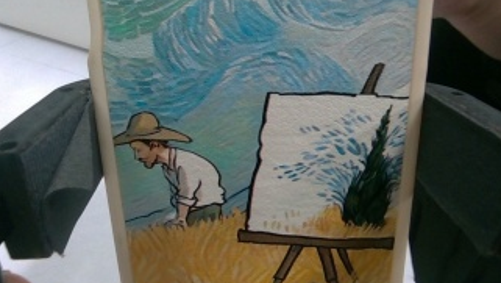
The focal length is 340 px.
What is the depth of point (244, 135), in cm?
7.7
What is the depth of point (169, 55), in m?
0.072
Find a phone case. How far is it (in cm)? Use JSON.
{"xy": [259, 28], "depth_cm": 7.2}
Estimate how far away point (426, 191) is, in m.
0.081
